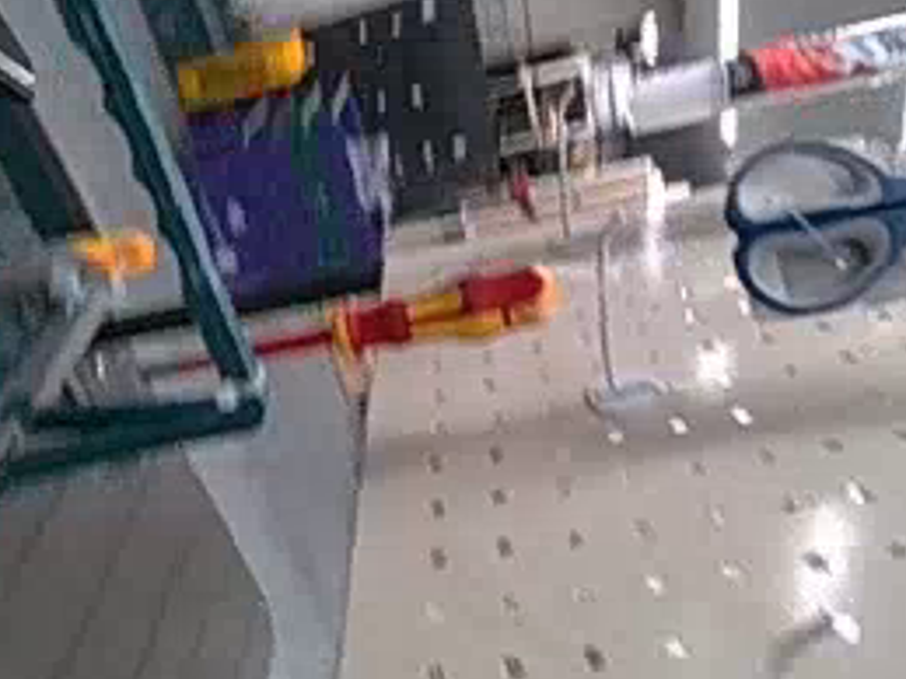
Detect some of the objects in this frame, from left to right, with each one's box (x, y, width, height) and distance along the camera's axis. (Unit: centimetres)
yellow cylindrical object: [175, 32, 136, 80], 272.4 cm
purple box: [192, 91, 193, 213], 260.0 cm
white pegboard hook: [584, 210, 81, 206], 38.1 cm

